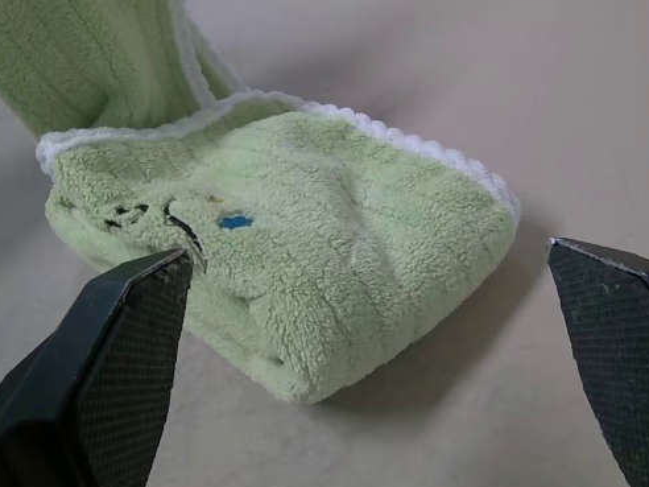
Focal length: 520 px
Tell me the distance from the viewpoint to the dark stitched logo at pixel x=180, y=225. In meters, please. 0.159 meters from the camera.
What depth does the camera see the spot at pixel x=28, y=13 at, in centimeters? The spot at pixel x=28, y=13 sits about 17.4 centimeters away.
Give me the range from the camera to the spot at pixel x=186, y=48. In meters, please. The camera is 0.220 meters from the spot at pixel x=186, y=48.
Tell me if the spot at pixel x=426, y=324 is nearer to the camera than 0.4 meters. Yes.
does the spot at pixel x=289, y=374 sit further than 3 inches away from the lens Yes.
